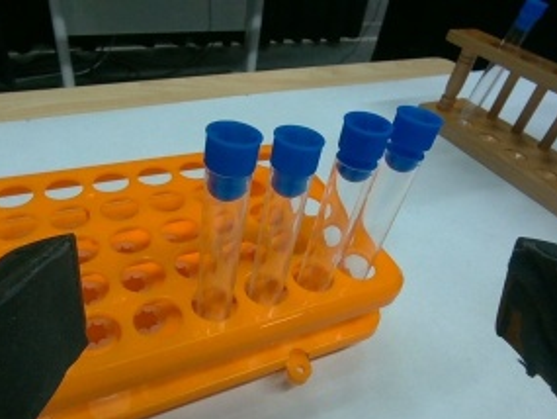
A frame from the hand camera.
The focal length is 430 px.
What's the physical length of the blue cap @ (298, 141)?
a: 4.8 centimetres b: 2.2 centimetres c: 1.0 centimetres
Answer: b
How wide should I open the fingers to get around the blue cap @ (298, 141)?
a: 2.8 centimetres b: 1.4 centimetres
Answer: b
